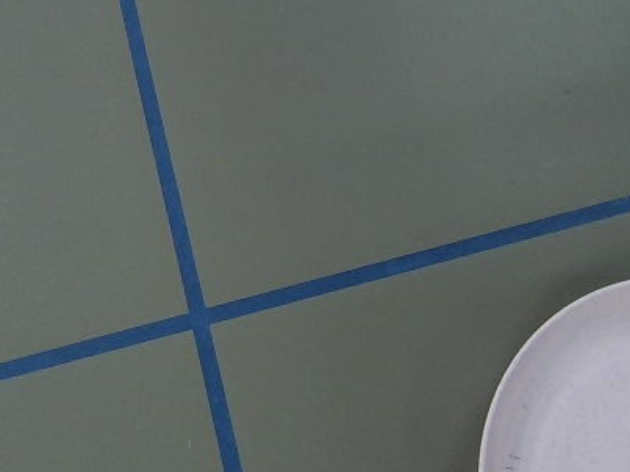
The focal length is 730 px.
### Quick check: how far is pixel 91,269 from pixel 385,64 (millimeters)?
Straight line: 226 millimeters.

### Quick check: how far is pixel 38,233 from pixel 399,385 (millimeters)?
Straight line: 236 millimeters.

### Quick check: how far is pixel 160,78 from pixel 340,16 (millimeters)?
Straight line: 125 millimeters.

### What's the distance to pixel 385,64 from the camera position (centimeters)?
Roughly 47 centimeters.

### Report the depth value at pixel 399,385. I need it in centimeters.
Roughly 42 centimeters.

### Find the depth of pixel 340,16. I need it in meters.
0.48 meters or so.

